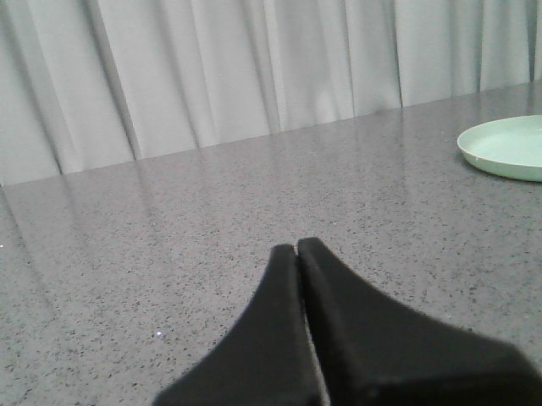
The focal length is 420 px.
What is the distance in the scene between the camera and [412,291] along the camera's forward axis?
0.278 m

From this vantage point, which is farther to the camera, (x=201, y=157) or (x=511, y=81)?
(x=511, y=81)

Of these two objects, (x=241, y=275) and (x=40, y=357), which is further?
(x=241, y=275)

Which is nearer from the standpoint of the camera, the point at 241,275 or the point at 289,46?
the point at 241,275

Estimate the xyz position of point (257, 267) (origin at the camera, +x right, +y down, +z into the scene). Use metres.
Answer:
(-0.002, 0.067, 0.339)

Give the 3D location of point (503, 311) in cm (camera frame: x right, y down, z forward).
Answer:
(14.4, 7.4, 24.8)

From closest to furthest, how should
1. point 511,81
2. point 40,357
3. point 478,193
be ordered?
1. point 40,357
2. point 478,193
3. point 511,81

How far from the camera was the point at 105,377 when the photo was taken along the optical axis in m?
0.253

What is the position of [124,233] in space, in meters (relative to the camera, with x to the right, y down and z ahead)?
(-0.143, 0.051, 0.443)

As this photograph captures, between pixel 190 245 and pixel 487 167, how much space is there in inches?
12.31

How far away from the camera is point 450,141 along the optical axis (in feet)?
1.814

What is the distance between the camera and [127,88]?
682mm

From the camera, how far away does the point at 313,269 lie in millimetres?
94

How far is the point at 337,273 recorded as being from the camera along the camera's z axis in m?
0.090

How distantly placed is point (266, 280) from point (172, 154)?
0.645 m

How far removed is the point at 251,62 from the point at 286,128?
128 millimetres

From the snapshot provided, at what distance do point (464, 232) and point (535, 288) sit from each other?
0.080 metres

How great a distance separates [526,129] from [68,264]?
550mm

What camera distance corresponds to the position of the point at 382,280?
294mm

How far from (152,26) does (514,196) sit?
0.559m

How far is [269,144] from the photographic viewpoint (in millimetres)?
678

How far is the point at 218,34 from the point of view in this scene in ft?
2.230

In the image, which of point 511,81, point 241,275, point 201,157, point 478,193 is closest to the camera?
point 241,275
